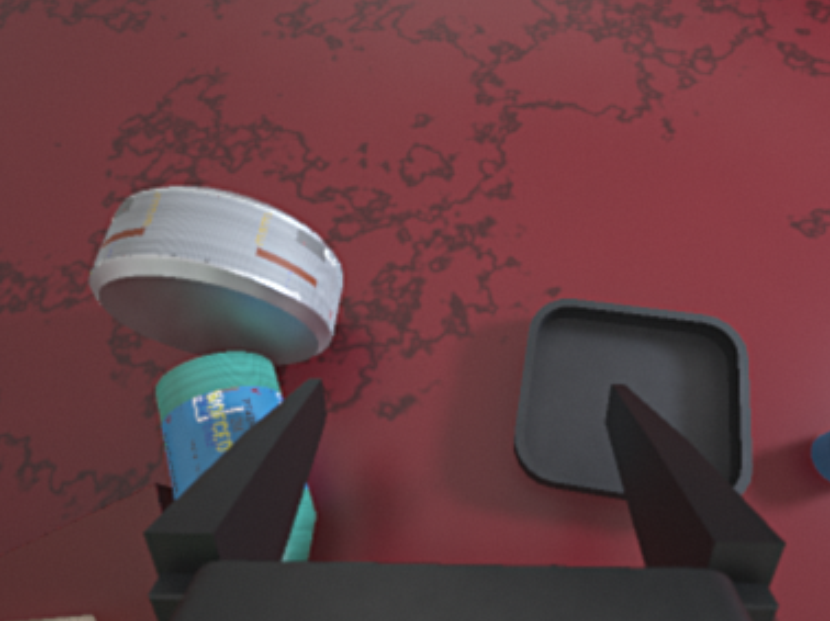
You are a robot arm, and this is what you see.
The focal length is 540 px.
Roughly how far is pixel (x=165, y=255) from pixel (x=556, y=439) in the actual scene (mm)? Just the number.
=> 155
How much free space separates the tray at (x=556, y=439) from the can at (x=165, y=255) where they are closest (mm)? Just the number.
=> 78
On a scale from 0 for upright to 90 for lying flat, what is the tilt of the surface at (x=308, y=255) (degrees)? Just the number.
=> 26
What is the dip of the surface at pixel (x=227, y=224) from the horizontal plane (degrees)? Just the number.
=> 25
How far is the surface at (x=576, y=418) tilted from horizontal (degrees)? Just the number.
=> 0
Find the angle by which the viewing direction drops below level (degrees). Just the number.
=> 62
